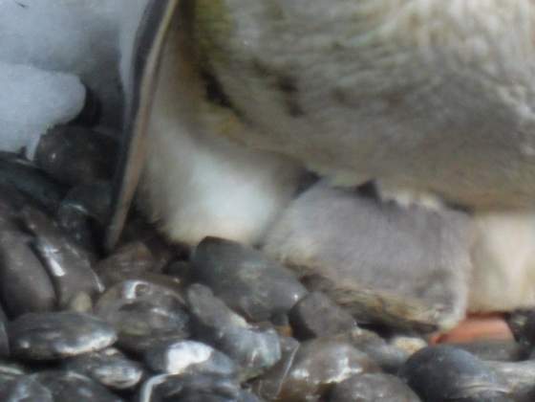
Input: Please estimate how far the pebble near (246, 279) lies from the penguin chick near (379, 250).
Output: Approximately 3.5 inches.
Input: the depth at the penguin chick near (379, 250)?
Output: Around 47.0 inches.
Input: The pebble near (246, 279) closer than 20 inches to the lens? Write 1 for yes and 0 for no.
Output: 0
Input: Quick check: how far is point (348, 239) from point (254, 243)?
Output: 2.1 inches or so.
